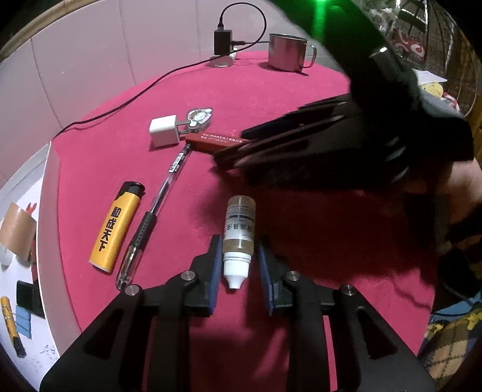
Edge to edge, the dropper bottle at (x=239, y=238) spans 0.02 m.
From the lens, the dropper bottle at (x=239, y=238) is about 0.11 m away.
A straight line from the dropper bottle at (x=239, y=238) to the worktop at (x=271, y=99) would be 0.23 m long.
